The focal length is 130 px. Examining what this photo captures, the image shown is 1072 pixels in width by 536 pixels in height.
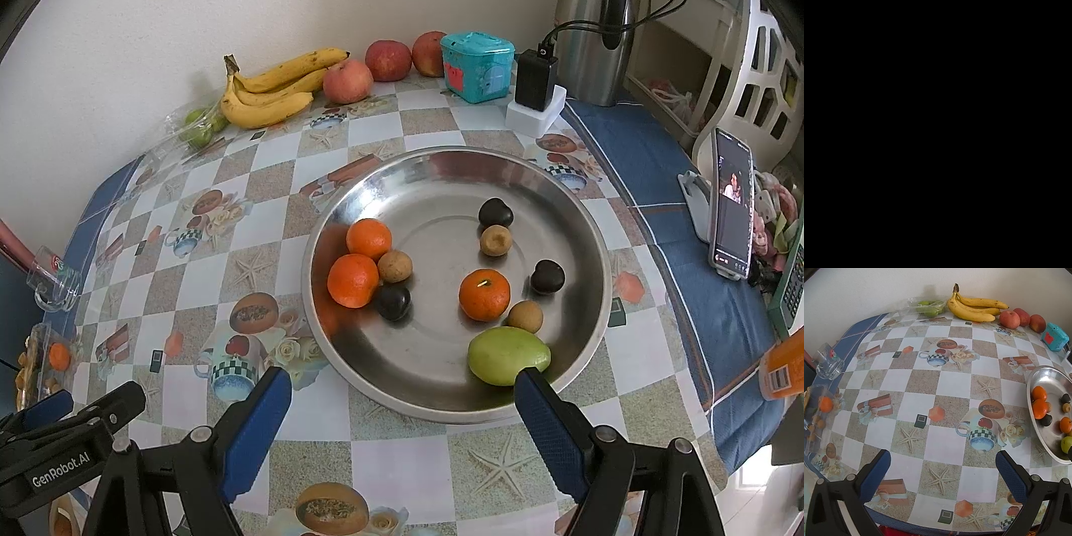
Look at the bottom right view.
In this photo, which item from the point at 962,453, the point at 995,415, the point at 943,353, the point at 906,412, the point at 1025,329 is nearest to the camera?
the point at 962,453

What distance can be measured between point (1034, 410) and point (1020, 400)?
4.4cm

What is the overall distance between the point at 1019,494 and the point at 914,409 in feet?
0.716

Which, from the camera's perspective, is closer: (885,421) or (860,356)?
(885,421)

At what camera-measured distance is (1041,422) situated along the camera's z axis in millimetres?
200

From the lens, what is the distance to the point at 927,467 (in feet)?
0.637

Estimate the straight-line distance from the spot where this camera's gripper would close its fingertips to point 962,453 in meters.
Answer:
0.089

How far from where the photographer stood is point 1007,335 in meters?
0.317

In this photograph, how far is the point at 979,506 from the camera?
0.489ft

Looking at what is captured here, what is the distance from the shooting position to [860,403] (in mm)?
265

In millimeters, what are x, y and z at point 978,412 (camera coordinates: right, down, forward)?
(76, 19, 226)

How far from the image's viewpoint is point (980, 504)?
0.150 meters

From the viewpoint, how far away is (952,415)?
0.230 m

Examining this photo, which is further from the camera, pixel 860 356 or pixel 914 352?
pixel 860 356

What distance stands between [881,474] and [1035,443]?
0.261m

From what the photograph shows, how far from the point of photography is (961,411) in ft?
0.758

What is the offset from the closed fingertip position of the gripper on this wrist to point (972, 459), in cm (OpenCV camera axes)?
(5.4, 5.1, 6.4)

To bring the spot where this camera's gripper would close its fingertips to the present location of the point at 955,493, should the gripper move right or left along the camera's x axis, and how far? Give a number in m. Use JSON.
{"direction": "right", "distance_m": 0.025}

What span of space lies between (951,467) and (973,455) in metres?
0.042

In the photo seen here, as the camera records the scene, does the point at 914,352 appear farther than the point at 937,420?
Yes

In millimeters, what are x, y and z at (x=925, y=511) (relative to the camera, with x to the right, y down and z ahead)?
(-24, 186, 155)

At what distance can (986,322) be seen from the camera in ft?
1.162

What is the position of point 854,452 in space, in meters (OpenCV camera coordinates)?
(-0.185, 0.104, 0.216)

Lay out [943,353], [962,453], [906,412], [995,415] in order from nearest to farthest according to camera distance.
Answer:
[962,453] → [995,415] → [906,412] → [943,353]

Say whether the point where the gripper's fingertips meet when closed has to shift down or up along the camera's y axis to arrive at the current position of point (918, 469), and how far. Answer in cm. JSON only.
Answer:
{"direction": "down", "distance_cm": 6.9}

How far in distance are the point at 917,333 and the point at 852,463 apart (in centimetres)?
38.5

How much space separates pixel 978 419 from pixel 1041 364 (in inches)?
10.58
